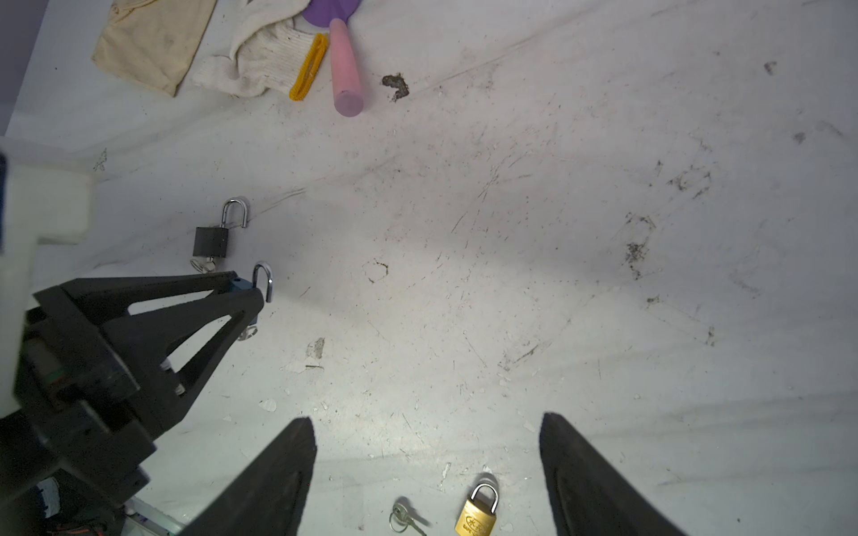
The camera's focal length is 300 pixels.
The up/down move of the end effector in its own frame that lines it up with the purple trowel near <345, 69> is 108 mm up.
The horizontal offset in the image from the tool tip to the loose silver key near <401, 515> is 17 mm left.
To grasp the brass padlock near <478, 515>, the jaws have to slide right.
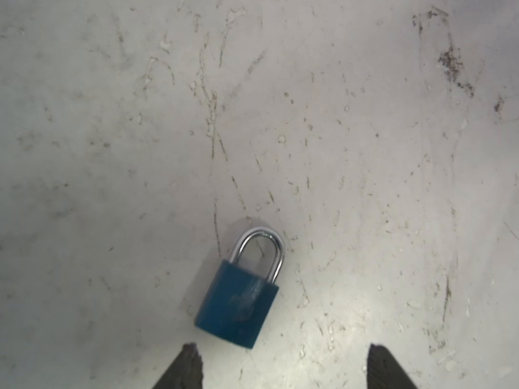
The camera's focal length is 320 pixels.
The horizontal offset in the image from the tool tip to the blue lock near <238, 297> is 18 mm left.
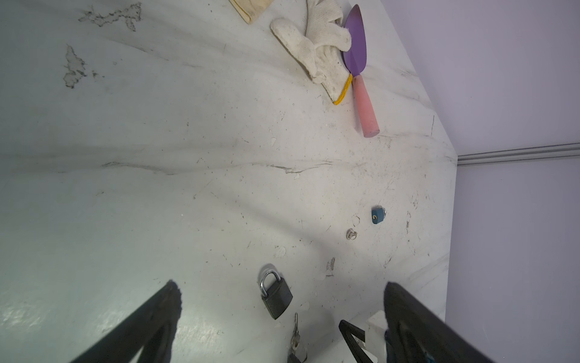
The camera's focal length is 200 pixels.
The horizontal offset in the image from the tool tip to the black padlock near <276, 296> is 8 mm left.
